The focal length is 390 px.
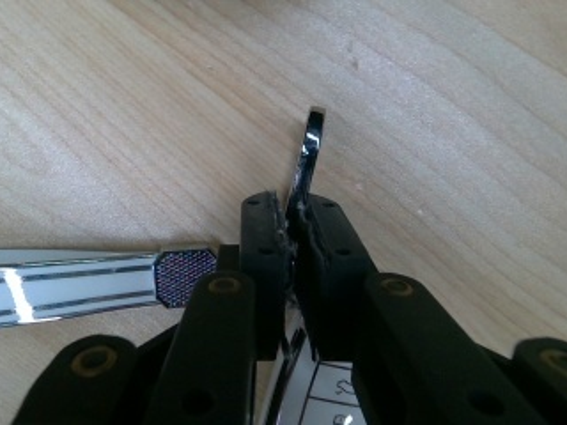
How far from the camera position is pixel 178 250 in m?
0.097

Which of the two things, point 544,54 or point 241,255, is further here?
point 544,54

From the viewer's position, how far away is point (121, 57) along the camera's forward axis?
4.07 inches

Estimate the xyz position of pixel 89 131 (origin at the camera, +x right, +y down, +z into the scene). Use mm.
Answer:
(-55, -23, 105)

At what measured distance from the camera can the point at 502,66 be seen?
0.376ft

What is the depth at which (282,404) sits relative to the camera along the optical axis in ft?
0.339

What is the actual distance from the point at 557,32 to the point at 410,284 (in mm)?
93

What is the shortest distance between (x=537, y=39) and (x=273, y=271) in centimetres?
10.3

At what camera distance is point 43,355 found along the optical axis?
0.112 m

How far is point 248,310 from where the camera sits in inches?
2.57

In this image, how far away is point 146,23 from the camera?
10.3 cm

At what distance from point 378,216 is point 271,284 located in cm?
5.1

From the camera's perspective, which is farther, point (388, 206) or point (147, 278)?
point (388, 206)

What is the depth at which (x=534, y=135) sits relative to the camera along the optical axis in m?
0.119

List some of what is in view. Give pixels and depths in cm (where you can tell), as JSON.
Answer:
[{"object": "thin chrome metal strip", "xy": [309, 151], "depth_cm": 10.9}, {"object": "striped silver band", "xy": [13, 287]}]

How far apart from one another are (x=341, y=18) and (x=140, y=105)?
6.1 cm

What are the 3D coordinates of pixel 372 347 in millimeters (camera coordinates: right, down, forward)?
(16, 24, 69)
